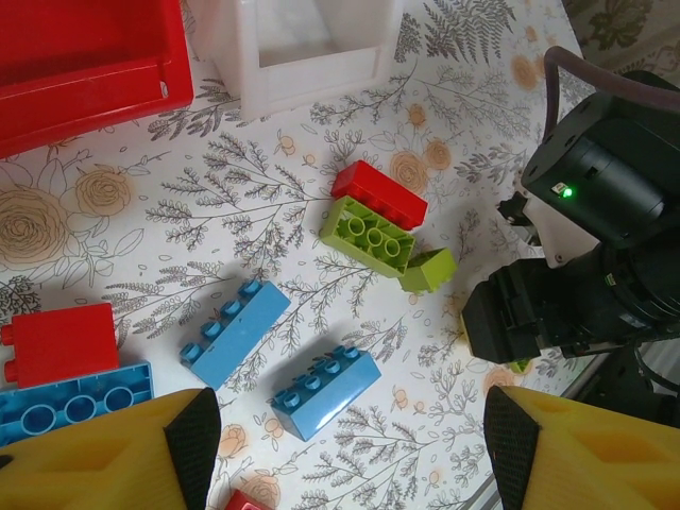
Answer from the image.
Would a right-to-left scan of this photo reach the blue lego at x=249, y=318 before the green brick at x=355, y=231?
no
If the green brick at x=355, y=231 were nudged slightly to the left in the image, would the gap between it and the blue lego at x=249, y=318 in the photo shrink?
yes
